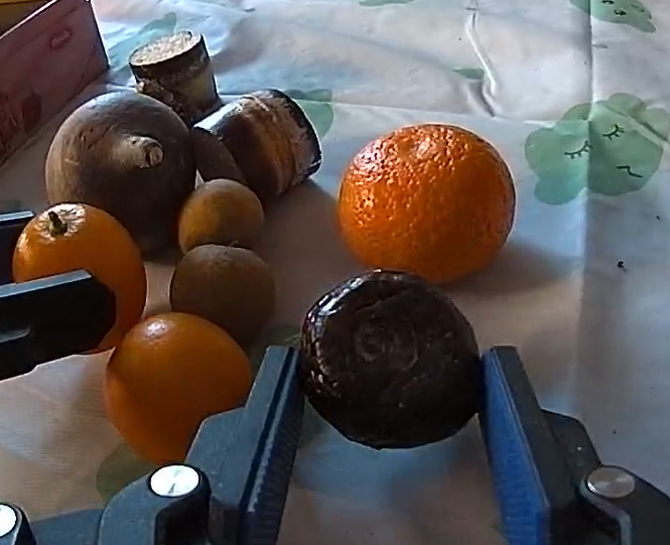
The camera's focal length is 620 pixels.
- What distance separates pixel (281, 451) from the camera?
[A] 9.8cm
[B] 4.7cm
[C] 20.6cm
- [A]
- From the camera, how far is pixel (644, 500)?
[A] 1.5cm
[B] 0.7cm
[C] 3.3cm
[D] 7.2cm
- [D]
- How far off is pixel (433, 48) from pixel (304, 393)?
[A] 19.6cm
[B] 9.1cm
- [A]
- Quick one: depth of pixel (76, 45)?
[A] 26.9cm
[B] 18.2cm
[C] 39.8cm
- [A]
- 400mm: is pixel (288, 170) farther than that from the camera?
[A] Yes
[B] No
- [B]
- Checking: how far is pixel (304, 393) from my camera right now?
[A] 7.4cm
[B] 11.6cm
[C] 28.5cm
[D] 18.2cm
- [B]
